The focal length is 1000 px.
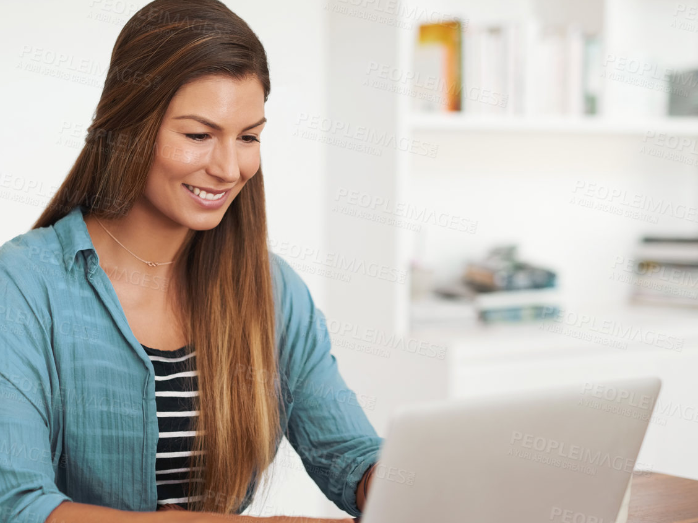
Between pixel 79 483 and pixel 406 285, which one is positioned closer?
pixel 79 483

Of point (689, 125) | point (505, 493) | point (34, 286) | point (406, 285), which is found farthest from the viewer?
point (689, 125)

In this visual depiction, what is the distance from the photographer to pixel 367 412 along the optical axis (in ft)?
9.25

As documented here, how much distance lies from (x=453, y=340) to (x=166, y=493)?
121 cm

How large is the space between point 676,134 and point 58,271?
258cm

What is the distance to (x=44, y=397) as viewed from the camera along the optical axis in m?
1.36

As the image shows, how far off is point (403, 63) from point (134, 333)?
1.35 meters

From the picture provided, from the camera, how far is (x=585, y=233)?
339cm

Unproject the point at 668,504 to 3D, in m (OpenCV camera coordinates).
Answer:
(0.45, 0.35, 1.43)

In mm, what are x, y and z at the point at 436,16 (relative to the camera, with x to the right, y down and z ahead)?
(265, -745, 3080)

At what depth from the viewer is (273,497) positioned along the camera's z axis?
9.46 ft

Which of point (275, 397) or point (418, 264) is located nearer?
point (275, 397)

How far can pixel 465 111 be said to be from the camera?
2818 millimetres

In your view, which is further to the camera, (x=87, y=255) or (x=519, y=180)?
(x=519, y=180)

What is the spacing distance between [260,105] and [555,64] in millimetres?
1610

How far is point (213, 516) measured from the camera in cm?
110

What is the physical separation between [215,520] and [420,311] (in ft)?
5.71

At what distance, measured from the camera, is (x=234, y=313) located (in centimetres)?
161

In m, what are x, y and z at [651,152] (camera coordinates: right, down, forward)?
(1.04, -0.38, 3.52)

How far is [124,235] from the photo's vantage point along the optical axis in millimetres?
1599

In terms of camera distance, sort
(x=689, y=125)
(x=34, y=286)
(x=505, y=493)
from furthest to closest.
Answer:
1. (x=689, y=125)
2. (x=34, y=286)
3. (x=505, y=493)

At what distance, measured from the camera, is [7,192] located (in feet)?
8.14

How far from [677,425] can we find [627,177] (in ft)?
3.07
